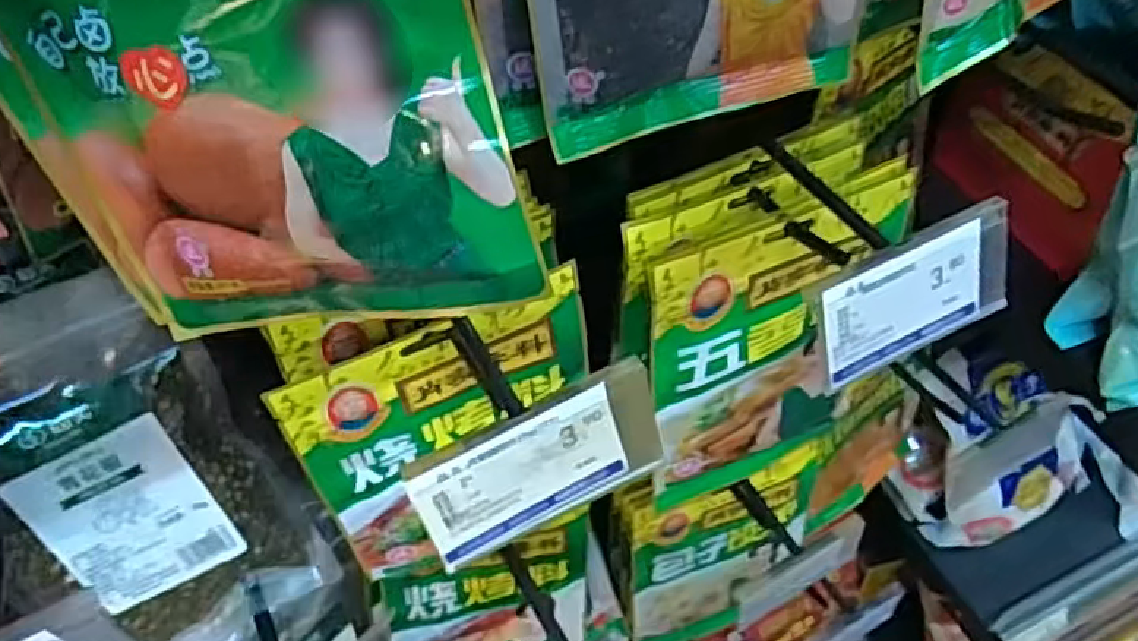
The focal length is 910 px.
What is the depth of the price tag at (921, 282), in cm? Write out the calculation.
Edges: (820, 338), (1007, 248)
True size ~ 7.2 cm
Size in the image = sqrt((1007 - 820)**2 + (338 - 248)**2) = 208 px
Depth = focal length * true size / size in the image = 910 * 7.2 / 208 = 31.5 cm
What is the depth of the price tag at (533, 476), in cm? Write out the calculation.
Edges: (420, 521), (654, 405)
True size ~ 8.0 cm
Size in the image = sqrt((654 - 420)**2 + (521 - 405)**2) = 261 px
Depth = focal length * true size / size in the image = 910 * 8.0 / 261 = 27.9 cm
